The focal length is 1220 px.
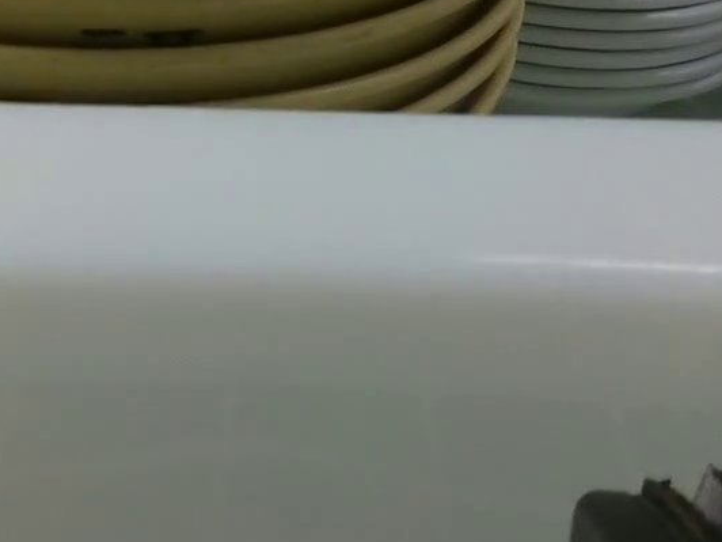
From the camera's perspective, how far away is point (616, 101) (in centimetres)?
37.9

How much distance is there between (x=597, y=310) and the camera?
0.128 meters

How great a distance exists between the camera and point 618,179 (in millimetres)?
136

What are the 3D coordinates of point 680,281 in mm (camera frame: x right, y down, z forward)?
(32, 1, 128)

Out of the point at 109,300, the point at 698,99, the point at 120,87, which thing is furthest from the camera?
the point at 698,99

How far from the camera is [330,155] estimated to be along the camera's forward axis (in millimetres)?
135

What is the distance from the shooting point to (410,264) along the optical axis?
0.410 ft

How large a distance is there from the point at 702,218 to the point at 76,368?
69mm

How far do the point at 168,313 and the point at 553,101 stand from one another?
0.895 feet

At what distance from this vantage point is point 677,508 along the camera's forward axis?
113 mm

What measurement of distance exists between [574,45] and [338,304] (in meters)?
0.258

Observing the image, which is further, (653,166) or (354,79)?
(354,79)

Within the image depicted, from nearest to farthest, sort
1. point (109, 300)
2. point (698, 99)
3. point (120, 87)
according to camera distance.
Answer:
point (109, 300), point (120, 87), point (698, 99)

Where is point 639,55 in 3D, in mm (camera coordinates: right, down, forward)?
(80, -63, 368)

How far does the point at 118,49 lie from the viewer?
0.189m

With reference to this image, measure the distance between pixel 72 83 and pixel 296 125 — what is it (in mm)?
65

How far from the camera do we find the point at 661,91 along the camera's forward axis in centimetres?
37.9

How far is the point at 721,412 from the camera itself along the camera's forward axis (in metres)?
0.142

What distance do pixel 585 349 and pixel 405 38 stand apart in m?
0.103

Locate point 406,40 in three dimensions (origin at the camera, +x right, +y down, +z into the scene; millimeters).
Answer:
(8, -41, 222)

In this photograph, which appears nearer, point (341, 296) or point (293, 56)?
point (341, 296)

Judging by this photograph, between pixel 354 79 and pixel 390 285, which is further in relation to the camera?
pixel 354 79

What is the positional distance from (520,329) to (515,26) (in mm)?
142
